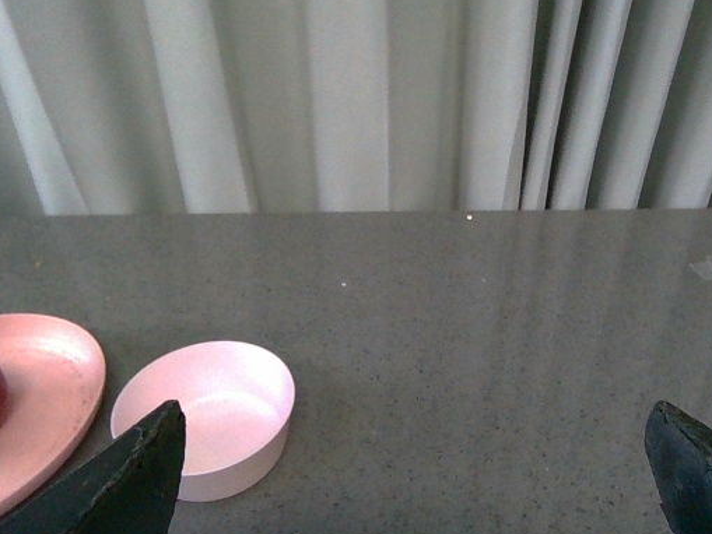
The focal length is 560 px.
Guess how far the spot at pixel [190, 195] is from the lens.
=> approx. 72.7 centimeters
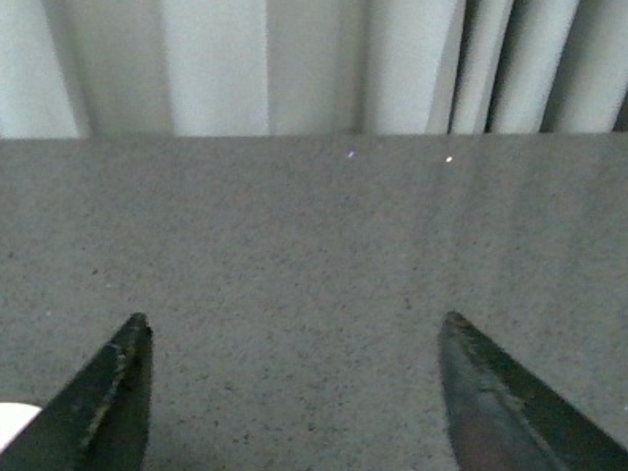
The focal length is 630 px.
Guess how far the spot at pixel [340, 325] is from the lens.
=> approx. 41.7 centimeters
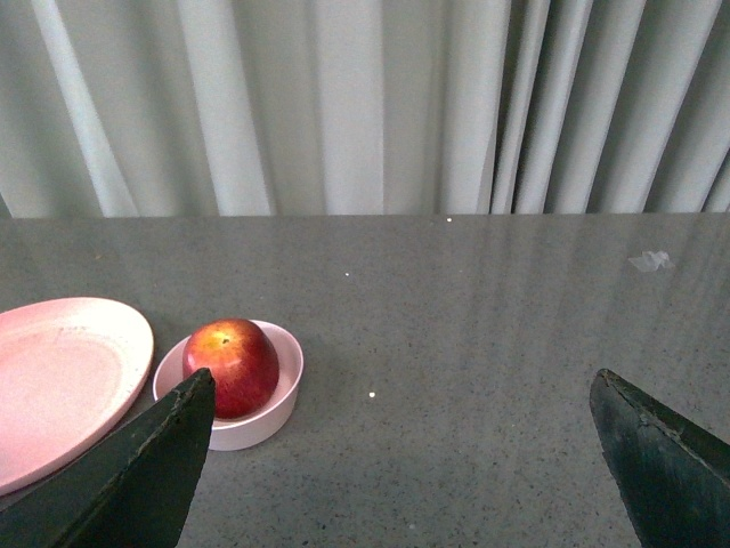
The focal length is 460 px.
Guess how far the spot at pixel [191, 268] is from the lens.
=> approx. 59.1 centimeters
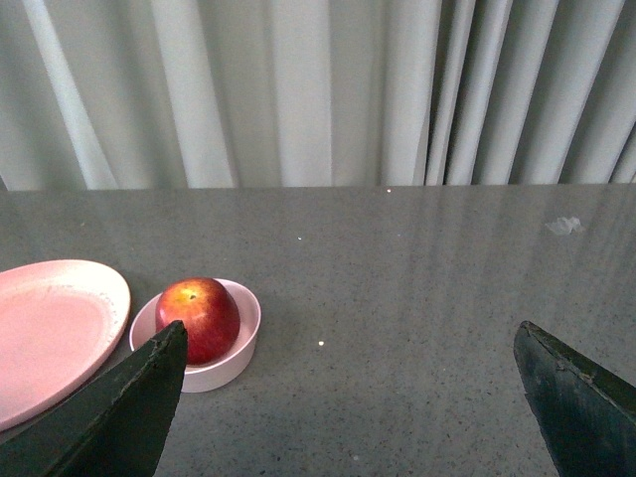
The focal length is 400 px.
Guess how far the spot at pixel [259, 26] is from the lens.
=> approx. 58.9 centimeters
